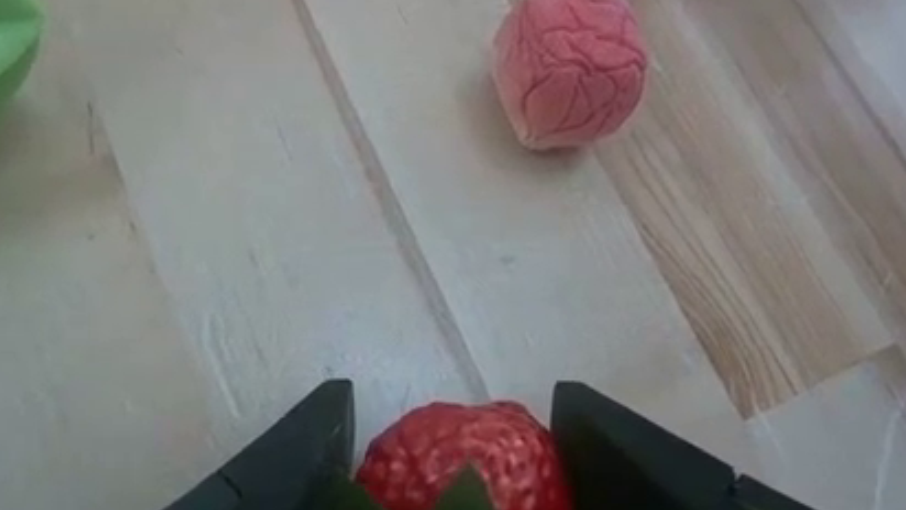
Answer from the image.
<question>What is the Euclidean distance from the gripper fingertips to the red strawberry at (458, 458)? Answer in a sentence.</question>
<answer>The red strawberry at (458, 458) is located 0.022 metres from the end effector's fingertips.</answer>
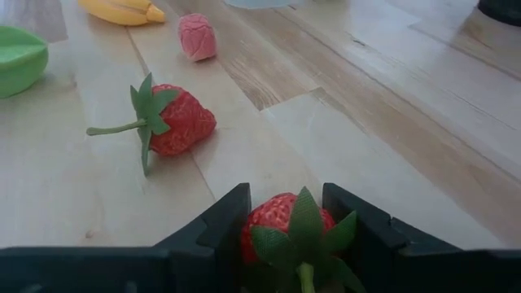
<question>What is the Euclidean distance from the gripper fingertips to the green stem at (122, 129)? Answer in a sentence.</question>
<answer>The green stem at (122, 129) is located 0.074 metres from the end effector's fingertips.</answer>
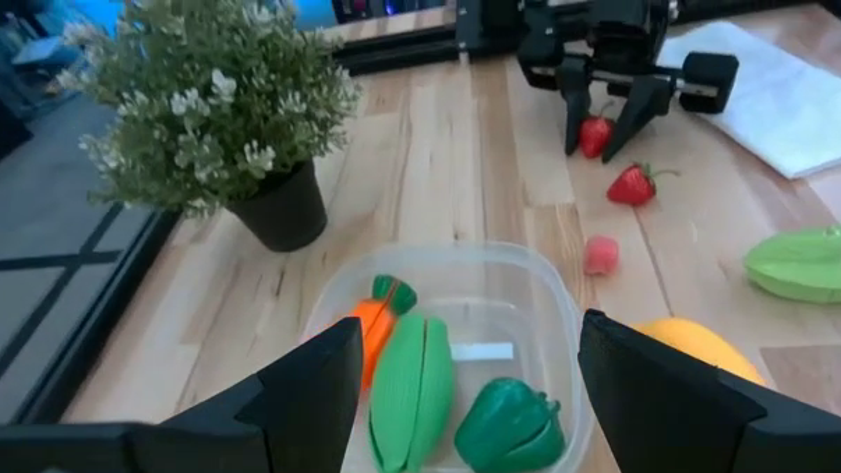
<question>What is the Euclidean distance from the gripper fingertips to the long green ribbed vegetable at (410, 395)? Answer in a sentence.</question>
<answer>The long green ribbed vegetable at (410, 395) is located 0.150 metres from the end effector's fingertips.</answer>
